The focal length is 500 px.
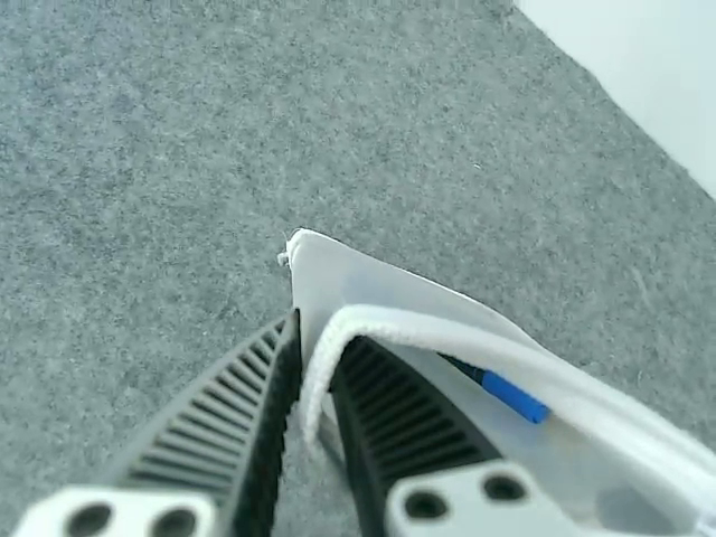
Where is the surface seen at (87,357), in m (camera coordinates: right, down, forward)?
(-0.131, 0.041, 0.246)

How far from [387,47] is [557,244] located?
0.550 ft

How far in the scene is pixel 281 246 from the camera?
0.281 meters

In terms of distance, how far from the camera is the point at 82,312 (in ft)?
0.820

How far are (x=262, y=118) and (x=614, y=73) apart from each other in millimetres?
265

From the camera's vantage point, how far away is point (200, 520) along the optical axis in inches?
2.74

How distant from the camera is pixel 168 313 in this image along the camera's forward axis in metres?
0.259

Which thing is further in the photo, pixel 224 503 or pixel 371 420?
pixel 371 420

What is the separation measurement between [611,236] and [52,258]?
12.89 inches

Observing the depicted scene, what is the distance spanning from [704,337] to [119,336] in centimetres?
34.9

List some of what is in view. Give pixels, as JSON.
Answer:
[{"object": "blue pen", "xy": [516, 396]}, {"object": "translucent white pouch", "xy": [391, 301]}]

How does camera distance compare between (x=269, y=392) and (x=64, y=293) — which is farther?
(x=64, y=293)

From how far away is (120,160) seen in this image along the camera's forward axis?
273mm

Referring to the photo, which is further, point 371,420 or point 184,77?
point 184,77

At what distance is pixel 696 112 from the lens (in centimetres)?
36.0

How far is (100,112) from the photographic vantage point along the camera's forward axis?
277 mm

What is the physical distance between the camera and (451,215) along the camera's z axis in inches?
12.15

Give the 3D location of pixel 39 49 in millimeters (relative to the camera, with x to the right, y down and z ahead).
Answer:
(-175, -123, 278)
